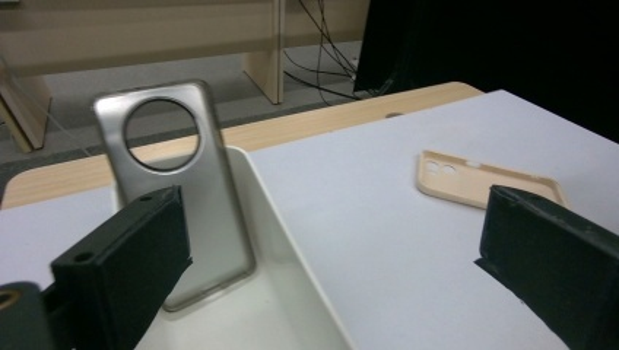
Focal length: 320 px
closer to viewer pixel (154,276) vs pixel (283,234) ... pixel (154,276)
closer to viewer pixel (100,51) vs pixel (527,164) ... pixel (527,164)
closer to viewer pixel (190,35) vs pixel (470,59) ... pixel (470,59)
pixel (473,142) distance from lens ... 18 inches
